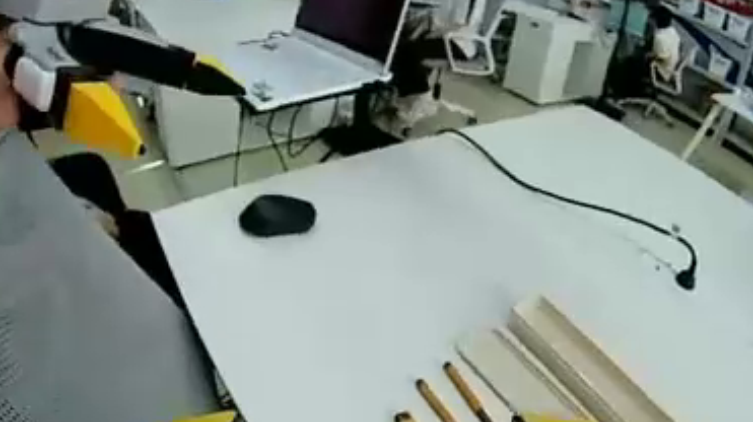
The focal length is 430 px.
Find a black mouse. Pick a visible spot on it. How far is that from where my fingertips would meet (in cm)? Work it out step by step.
Where the fingertips would meet: at (403, 406), depth ≈ 12.8 cm
Black mouse: at (272, 216), depth ≈ 54.3 cm
Ahead = object depth − fingertip depth = 54.3 − 12.8 = 41.5 cm
Right of the fingertips ≈ -13.3 cm
Down from the fingertips ≈ -7.5 cm
Total distance = √(ahead² + right² + down²) = √(41.5² + (-13.3)² + (-7.5)²) = 44.2 cm
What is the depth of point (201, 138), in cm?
216.9
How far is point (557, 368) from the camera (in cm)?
39.9
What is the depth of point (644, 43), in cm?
365.4
